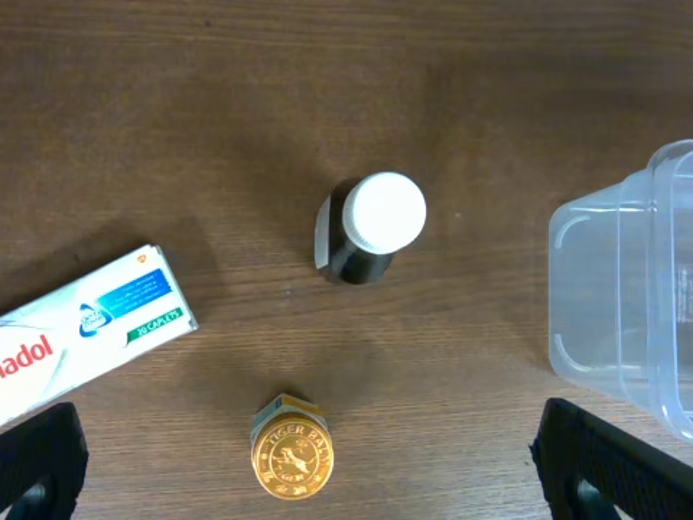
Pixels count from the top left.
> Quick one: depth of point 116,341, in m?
0.235 m.
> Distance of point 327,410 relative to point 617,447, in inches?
8.7 in.
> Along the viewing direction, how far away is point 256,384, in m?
0.273 m.
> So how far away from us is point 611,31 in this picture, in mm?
337 mm.
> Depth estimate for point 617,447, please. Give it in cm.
7.5 cm.
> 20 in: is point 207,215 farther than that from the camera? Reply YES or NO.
NO.
